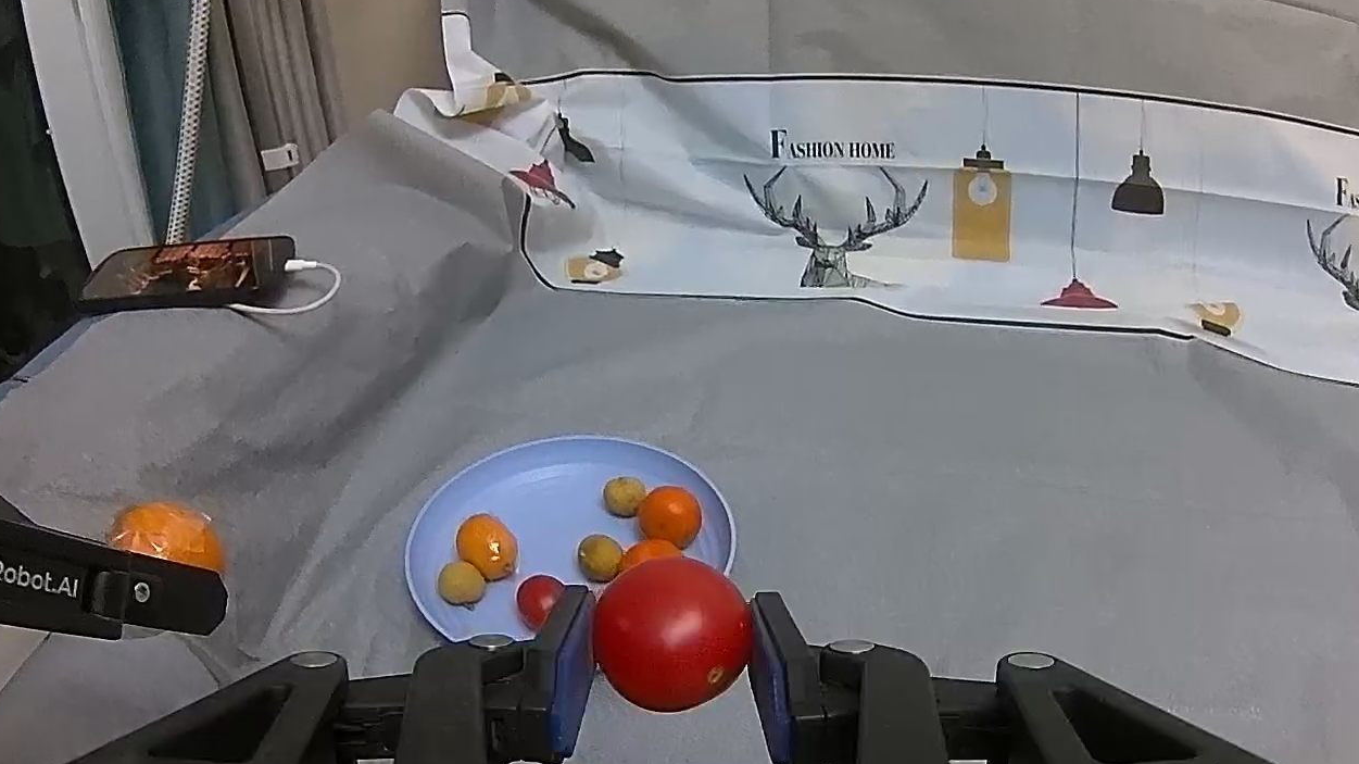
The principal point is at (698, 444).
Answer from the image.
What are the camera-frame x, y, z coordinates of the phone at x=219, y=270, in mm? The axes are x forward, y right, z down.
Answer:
(472, -302, -97)
